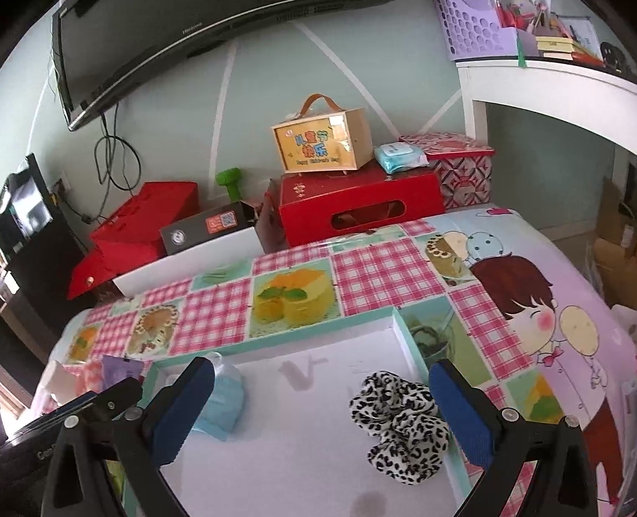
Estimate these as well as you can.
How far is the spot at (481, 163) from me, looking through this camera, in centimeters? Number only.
50.2
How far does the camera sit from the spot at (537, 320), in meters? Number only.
0.194
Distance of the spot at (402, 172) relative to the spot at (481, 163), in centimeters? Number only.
22.4
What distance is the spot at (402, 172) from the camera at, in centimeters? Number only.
49.9
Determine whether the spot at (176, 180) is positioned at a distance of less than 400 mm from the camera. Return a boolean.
False
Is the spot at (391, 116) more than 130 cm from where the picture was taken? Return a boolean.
False
